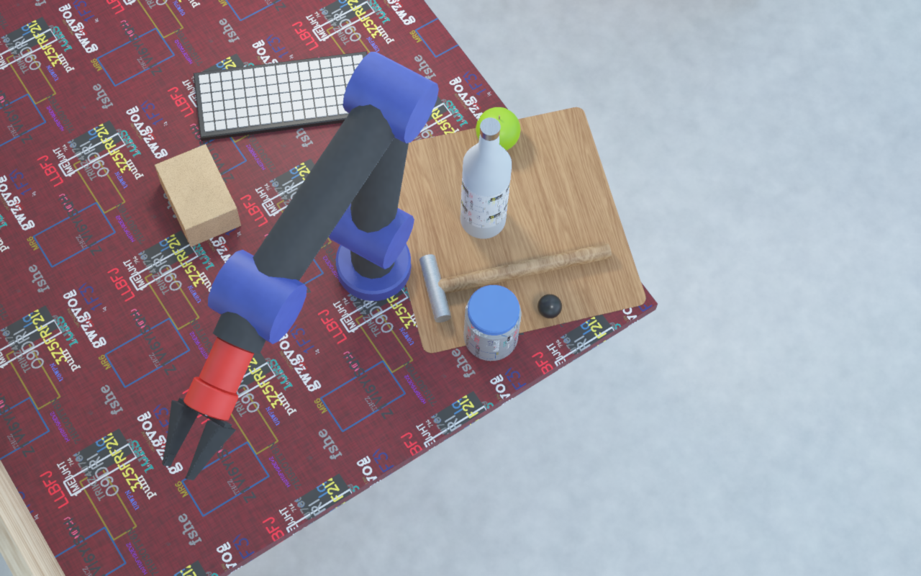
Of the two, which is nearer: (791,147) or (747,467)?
(747,467)

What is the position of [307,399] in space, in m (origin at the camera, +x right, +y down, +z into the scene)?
(-0.240, 0.176, 2.405)

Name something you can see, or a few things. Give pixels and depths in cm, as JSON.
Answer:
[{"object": "hammer", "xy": [498, 274], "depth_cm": 247.3}, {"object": "ball", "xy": [550, 306], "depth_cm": 243.7}]

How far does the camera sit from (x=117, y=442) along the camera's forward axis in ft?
7.774

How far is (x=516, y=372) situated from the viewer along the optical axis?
2432 millimetres

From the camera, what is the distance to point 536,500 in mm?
3188

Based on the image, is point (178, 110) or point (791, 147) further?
point (791, 147)

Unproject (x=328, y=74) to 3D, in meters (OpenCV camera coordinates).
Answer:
(-0.227, -0.367, 2.631)

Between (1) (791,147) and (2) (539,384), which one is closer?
(2) (539,384)

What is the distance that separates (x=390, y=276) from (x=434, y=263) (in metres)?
0.078

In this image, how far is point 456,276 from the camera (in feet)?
8.119

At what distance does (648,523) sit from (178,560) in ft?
3.930

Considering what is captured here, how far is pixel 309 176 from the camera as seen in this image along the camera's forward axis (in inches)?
82.38

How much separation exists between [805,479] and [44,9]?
179.0 cm

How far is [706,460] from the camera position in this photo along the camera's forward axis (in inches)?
127.22

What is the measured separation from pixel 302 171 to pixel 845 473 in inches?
54.77

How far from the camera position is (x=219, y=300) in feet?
6.766

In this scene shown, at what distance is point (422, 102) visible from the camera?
2092 millimetres
